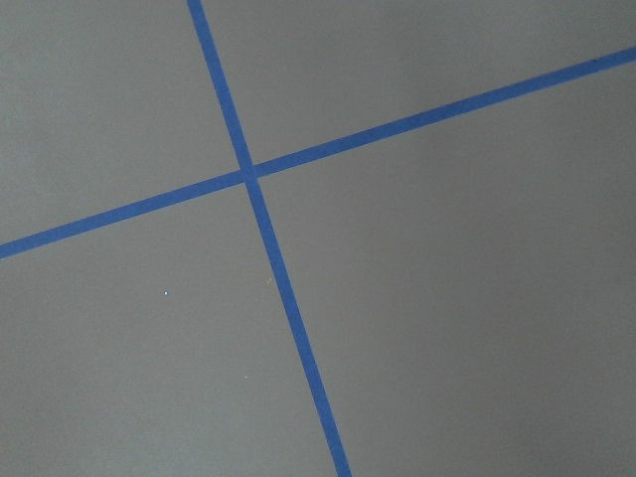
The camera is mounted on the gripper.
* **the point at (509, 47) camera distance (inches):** 13.3
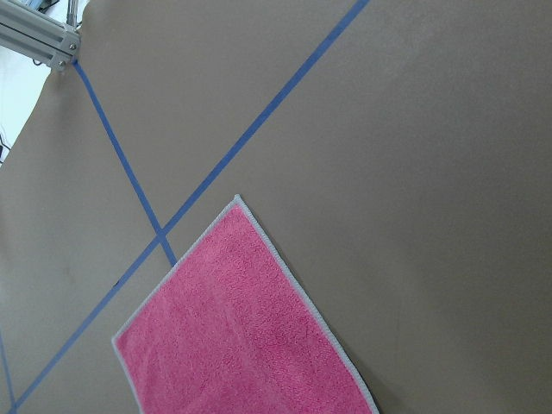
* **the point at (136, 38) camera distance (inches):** 21.3
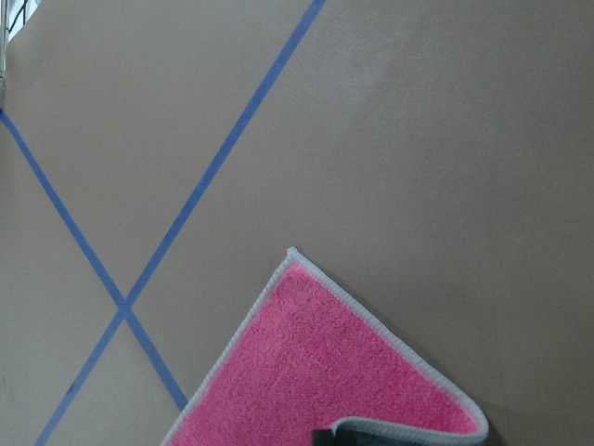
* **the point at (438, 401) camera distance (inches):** 8.4
